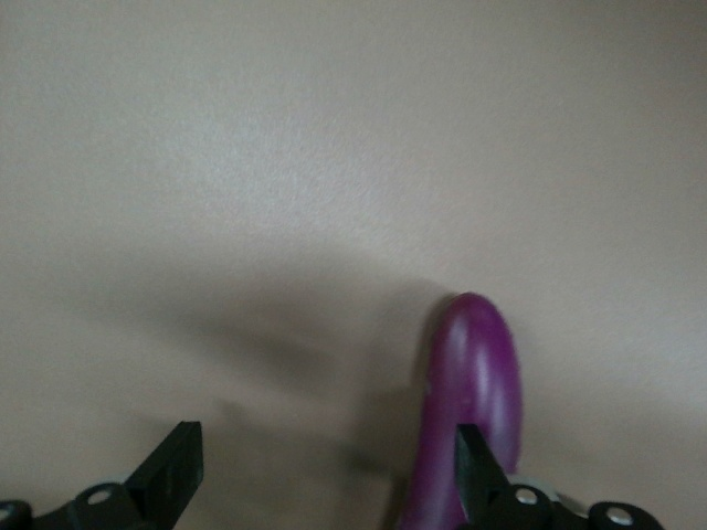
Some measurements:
(1) Side offset from my fingertips to the eggplant at pixel x=468, y=410 in cm? Digits only. Count right as positive.
Solution: +5.3
